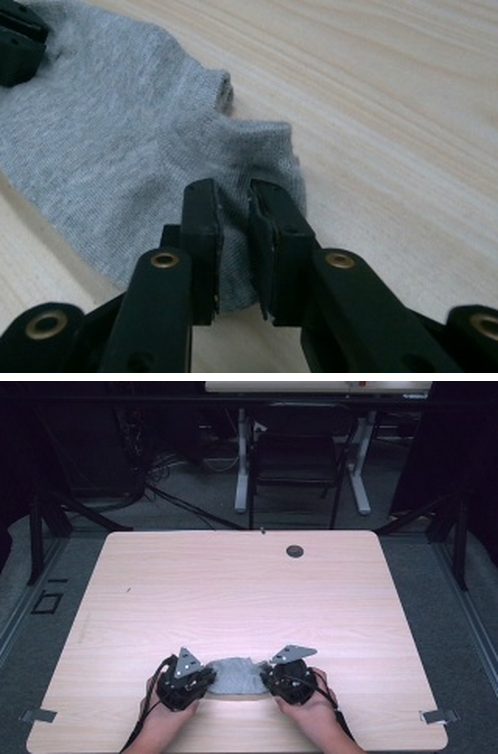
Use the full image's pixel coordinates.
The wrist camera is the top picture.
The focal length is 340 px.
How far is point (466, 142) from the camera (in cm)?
12.6
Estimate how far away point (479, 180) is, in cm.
11.9
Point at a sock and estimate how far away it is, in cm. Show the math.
Pixel: (106, 132)
Edge pixels: (62, 233), (203, 67)
Apparent span = √((203 - 62)² + (233 - 67)²) = 218 px
Real span ≈ 7.8 cm
Depth = focal length · real span / apparent span = 340 · 7.8 / 218 = 12.2 cm
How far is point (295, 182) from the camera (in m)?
0.094
